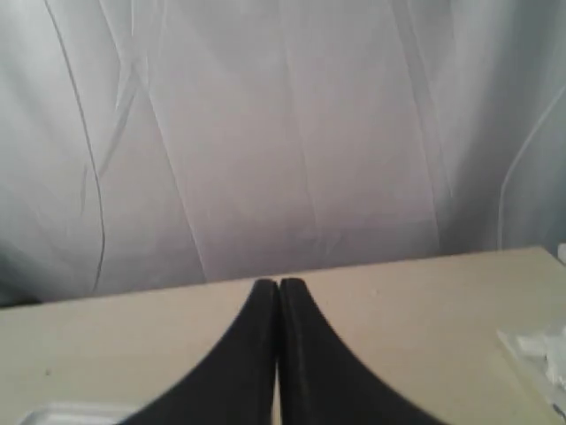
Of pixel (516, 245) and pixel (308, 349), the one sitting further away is pixel (516, 245).
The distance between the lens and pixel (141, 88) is seventy-four centimetres.
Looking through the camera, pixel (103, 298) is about seventy-seven centimetres away.
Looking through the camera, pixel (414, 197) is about seventy-nine centimetres away.
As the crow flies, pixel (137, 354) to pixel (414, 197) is fifty-two centimetres.
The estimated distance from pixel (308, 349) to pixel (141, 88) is seventy-three centimetres.
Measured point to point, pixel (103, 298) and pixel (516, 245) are seventy-six centimetres apart.
